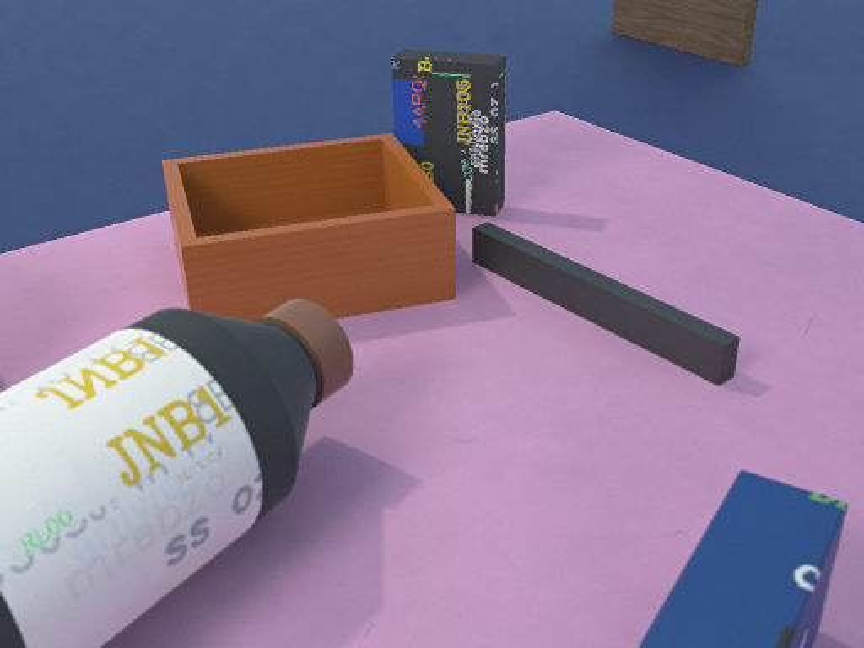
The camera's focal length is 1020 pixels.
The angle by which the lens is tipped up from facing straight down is 60 deg.
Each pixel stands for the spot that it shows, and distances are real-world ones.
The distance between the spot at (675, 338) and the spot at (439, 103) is 15.9 cm.
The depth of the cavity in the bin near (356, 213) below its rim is 3.1 cm.
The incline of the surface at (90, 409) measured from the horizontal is 19 deg.
